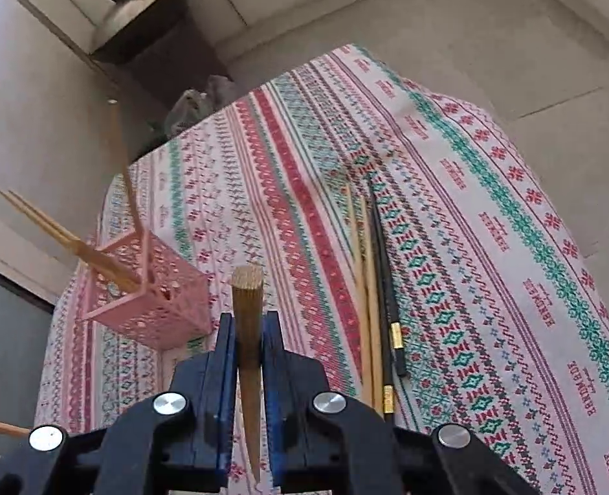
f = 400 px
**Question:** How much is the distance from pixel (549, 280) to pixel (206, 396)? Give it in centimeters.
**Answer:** 26.1 centimeters

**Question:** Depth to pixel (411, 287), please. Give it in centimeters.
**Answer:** 30.2 centimeters

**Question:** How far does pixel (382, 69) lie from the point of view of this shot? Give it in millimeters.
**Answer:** 440 millimeters

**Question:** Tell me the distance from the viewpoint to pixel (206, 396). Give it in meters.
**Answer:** 0.082 meters

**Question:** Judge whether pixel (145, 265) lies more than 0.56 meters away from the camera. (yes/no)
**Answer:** no

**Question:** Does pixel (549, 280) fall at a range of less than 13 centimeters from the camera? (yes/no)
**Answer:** no

